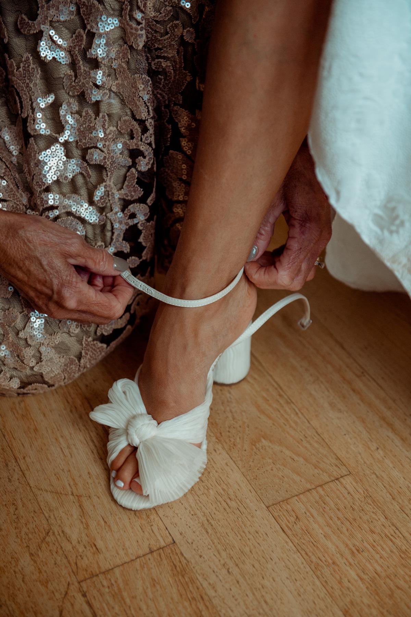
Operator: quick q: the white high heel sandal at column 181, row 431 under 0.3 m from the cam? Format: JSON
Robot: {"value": false}
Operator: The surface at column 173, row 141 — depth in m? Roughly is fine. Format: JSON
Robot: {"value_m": 0.61}
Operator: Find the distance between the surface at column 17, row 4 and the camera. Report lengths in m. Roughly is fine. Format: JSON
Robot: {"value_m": 0.54}
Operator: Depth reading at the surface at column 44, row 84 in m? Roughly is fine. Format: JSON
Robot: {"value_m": 0.56}
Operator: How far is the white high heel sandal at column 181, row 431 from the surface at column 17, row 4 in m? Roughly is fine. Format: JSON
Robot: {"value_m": 0.33}
